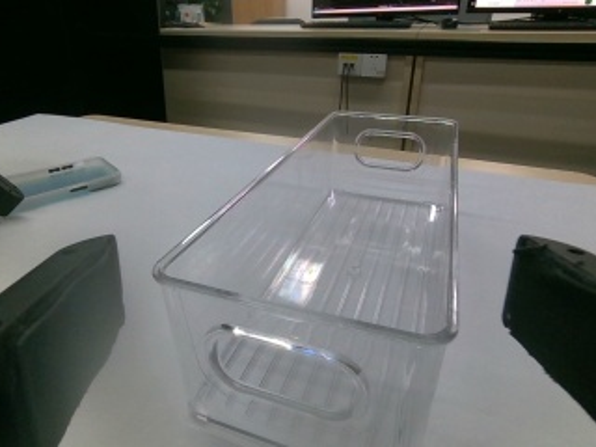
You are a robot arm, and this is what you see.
Question: Tell me how far into the scene the spot at x=231, y=140 sits, measured from the camera.
Answer: 20.1 inches.

Question: Tell me which of the spot at x=131, y=198 and the spot at x=97, y=127 sits nearer to the lens.
Answer: The spot at x=131, y=198.

Question: Please report the distance between the lens and the spot at x=326, y=205.
Answer: 13.7 inches.

Question: Determine the distance from the spot at x=326, y=205 to the spot at x=131, y=198.
Answer: 7.1 inches.

Question: Say which is more distant from the camera: the spot at x=520, y=40 or the spot at x=487, y=107.
Answer: The spot at x=487, y=107.

Question: what depth is the spot at x=358, y=45 at
Answer: 43.4 inches.

